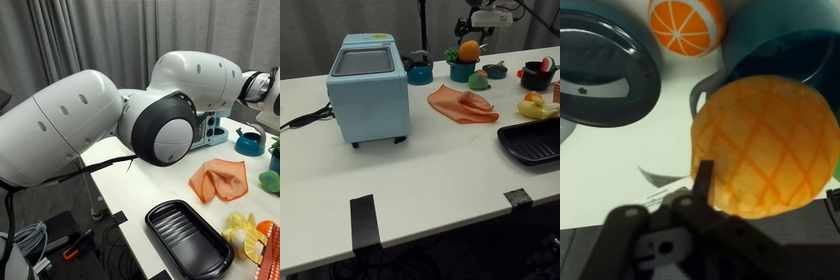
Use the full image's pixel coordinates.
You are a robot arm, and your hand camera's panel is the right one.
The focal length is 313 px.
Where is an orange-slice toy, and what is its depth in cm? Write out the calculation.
Position in the image: (683, 19)
Edges: (649, 17), (724, 17)
Span in pixels = 724 − 649 = 75 px
Actual span ≈ 5.1 cm
Distance from the camera = focal length × actual span ÷ span in pixels = 313 × 5.1 ÷ 75 = 21.3 cm
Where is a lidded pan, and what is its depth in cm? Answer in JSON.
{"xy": [585, 72], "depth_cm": 23.9}
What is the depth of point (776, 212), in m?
0.171
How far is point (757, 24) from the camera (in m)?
0.202
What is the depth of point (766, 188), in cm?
15.8
